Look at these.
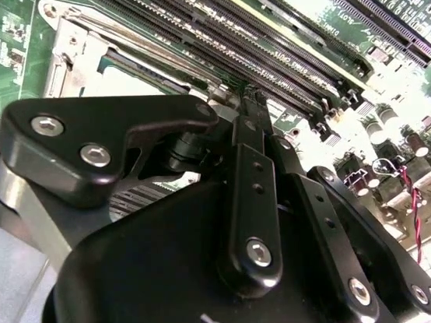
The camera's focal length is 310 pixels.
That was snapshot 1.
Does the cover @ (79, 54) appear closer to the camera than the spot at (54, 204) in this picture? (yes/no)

no

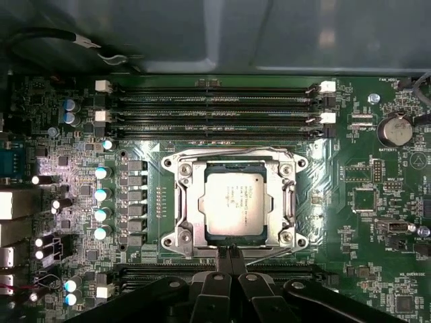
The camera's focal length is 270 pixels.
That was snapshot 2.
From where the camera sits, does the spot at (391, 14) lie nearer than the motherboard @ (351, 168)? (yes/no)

yes

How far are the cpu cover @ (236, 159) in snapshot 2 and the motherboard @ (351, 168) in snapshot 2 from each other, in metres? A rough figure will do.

approximately 0.08 m

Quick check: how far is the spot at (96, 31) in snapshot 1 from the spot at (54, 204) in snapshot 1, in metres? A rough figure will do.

approximately 0.09 m

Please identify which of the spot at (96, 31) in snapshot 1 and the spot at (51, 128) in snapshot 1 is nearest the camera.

the spot at (51, 128) in snapshot 1

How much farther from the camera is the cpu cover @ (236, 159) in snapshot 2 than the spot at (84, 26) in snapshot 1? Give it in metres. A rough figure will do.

0.06 m

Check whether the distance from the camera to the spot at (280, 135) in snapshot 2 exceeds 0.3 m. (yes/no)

no

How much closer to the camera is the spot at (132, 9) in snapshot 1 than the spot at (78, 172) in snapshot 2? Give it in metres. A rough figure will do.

0.06 m

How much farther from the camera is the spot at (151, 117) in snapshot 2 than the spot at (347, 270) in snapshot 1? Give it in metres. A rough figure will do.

0.11 m

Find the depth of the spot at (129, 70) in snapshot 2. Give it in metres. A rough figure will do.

approximately 0.19 m

